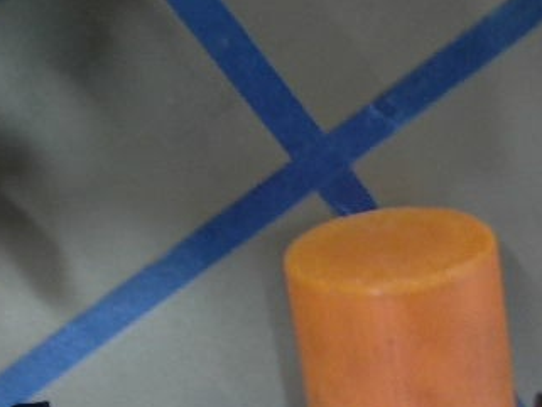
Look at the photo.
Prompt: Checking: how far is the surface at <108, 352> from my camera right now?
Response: Around 19.6 centimetres.

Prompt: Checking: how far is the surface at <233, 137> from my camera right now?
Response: Around 18.6 centimetres.

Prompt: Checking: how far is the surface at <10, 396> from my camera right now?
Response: Around 19.6 centimetres.

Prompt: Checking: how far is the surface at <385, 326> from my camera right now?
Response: Around 16.0 centimetres.

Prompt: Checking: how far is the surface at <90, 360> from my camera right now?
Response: Around 19.6 centimetres.

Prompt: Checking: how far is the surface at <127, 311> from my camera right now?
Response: Around 19.4 centimetres.

